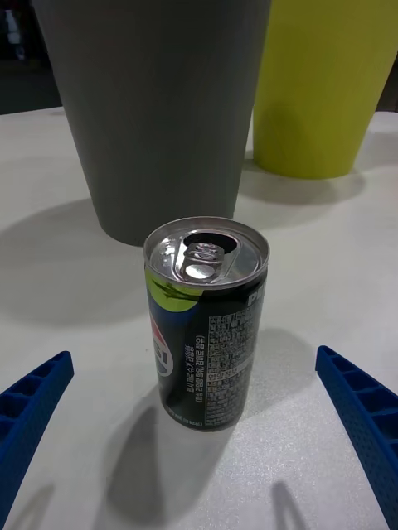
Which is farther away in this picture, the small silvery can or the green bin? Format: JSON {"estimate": "green bin"}
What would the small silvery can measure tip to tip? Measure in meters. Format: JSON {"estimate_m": 0.114}
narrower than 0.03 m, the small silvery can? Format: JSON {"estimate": false}
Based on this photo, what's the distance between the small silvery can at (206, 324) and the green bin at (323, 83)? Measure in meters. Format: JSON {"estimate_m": 0.386}
